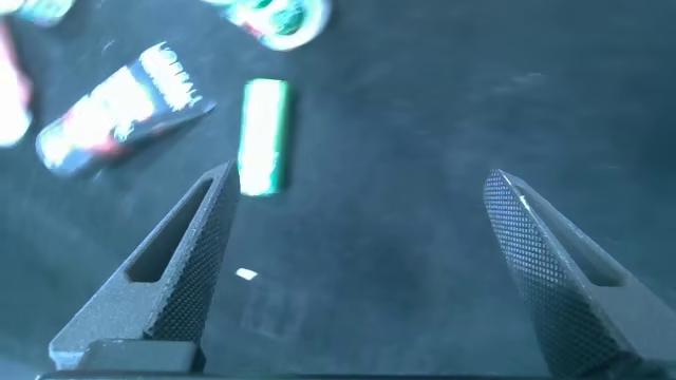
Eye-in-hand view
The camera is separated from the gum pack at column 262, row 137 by 0.253 meters.
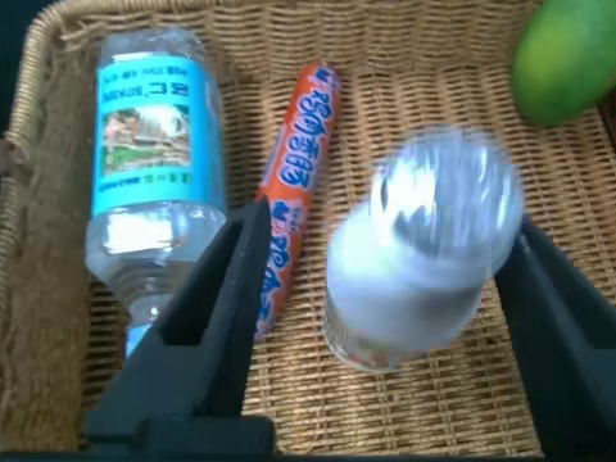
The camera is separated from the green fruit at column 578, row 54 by 0.211 meters.
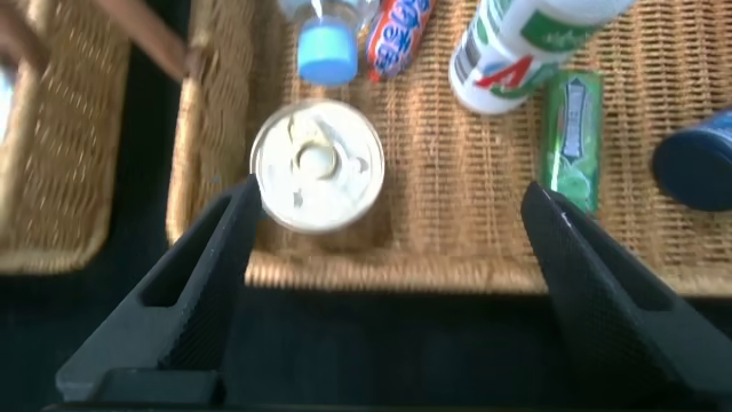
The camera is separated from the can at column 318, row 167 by 0.177 meters.
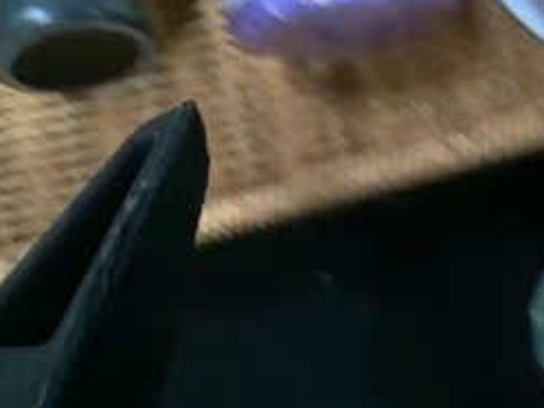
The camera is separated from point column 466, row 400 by 0.229 meters.
